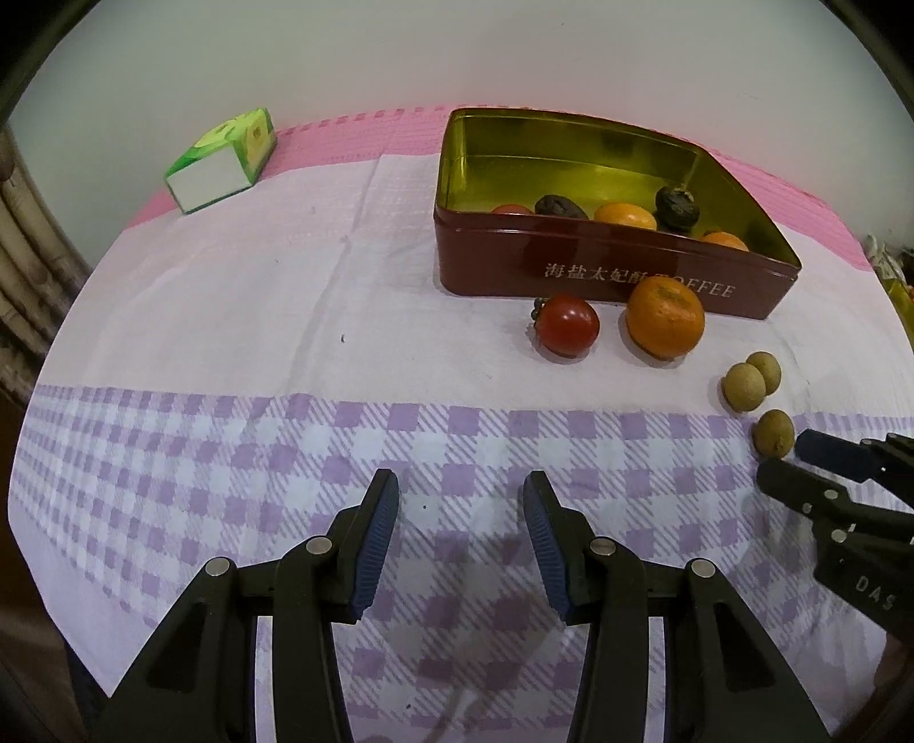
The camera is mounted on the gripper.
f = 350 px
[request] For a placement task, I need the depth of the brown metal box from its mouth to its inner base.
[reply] 0.047 m
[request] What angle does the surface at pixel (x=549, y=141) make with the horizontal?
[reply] 90°
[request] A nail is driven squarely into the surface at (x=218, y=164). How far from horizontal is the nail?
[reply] 2°
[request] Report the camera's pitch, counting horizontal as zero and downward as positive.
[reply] 60°
